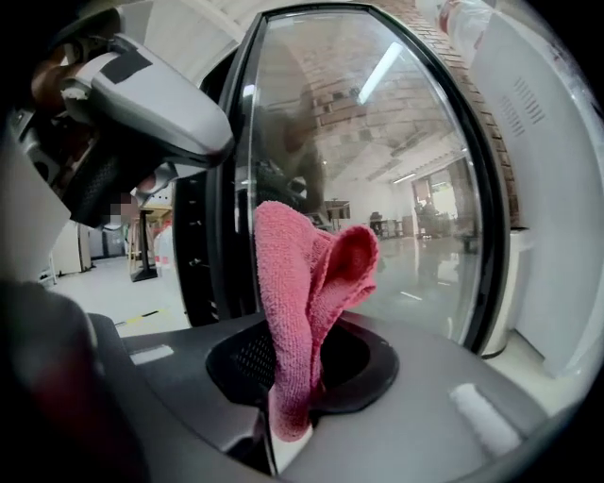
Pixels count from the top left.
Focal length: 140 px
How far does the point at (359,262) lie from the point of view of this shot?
3.2 in

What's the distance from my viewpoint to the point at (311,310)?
2.9 in

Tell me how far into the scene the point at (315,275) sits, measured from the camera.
3.2 in

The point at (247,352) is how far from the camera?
2.2 in

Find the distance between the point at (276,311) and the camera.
2.4 in

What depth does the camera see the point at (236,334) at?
2.0 in

